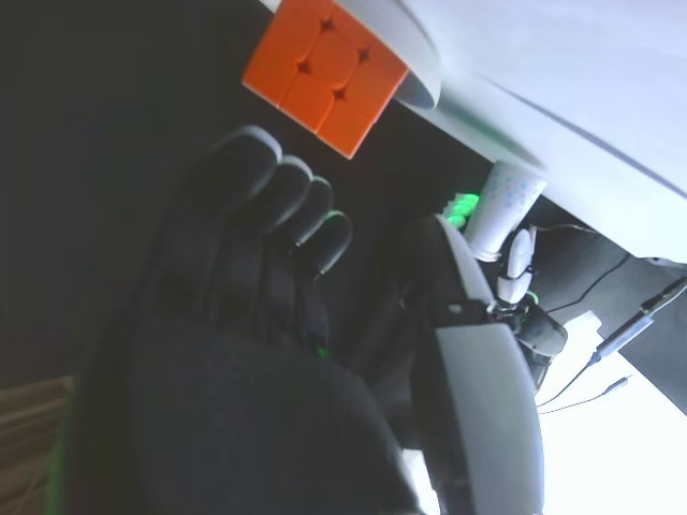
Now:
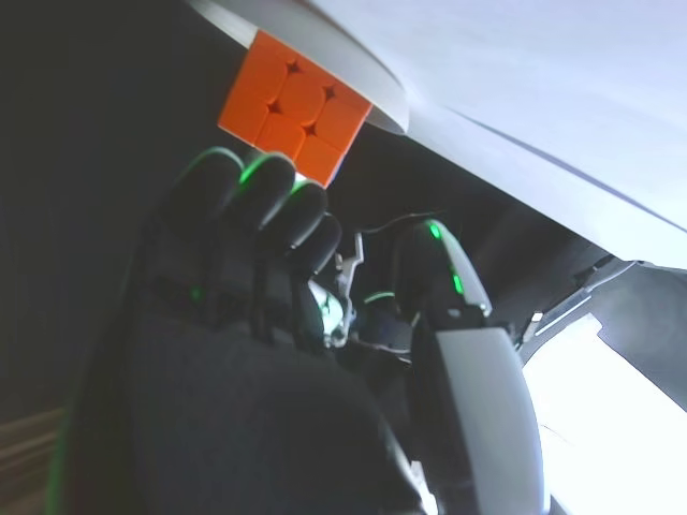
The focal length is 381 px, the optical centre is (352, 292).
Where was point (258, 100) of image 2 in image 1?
[287, 57]
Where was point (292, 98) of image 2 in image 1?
[323, 58]
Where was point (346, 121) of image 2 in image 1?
[377, 86]
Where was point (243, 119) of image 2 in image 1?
[270, 78]
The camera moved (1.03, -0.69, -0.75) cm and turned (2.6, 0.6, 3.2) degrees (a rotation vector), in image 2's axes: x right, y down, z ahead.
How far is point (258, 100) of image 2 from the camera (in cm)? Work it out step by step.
In image 1: (287, 57)
Lens distortion: too large to triangulate
Depth by eye ≈ 23.1 cm
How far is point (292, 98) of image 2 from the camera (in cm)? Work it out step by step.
In image 1: (323, 58)
Lens distortion: too large to triangulate
Depth by eye ≈ 23.1 cm
